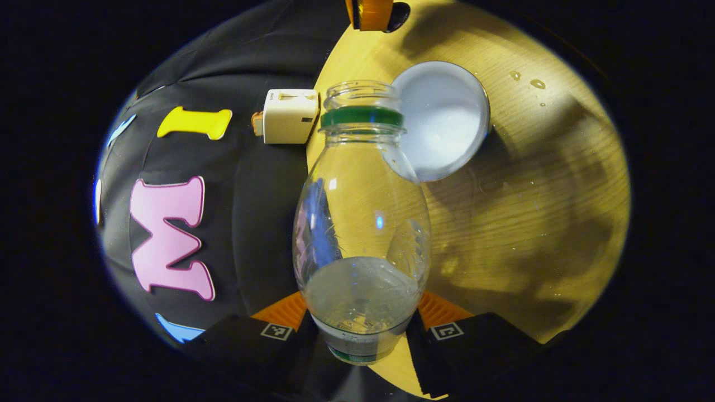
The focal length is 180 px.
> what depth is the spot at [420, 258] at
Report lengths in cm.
7.2cm
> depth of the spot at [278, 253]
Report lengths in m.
0.420m
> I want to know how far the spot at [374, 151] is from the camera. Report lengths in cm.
6.7cm
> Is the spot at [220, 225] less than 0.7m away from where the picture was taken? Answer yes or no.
yes
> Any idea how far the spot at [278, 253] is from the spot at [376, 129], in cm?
45.3cm
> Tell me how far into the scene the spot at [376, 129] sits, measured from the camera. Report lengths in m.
0.065m
